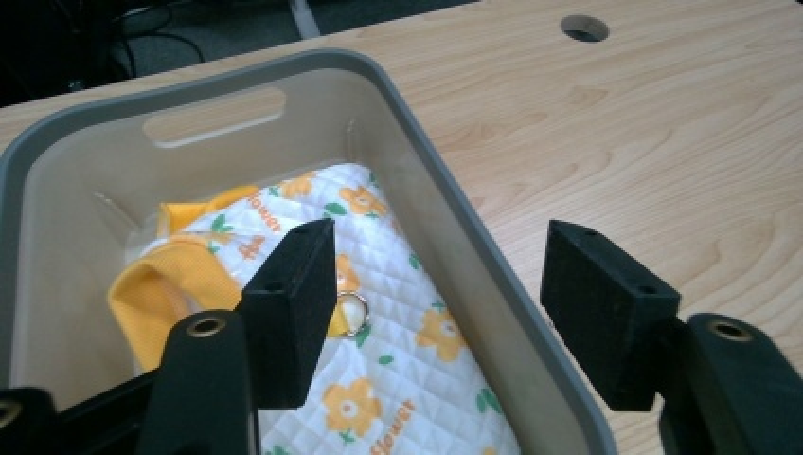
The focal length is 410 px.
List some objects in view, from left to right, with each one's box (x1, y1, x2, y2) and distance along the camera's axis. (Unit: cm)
1. gray plastic bin: [0, 49, 614, 453]; 23.4 cm
2. yellow fabric strap: [108, 235, 348, 372]; 19.5 cm
3. yellow fabric strap: [157, 186, 259, 237]; 25.2 cm
4. white floral quilted cloth: [184, 163, 519, 455]; 19.7 cm
5. metal ring: [187, 317, 225, 337]; 8.4 cm

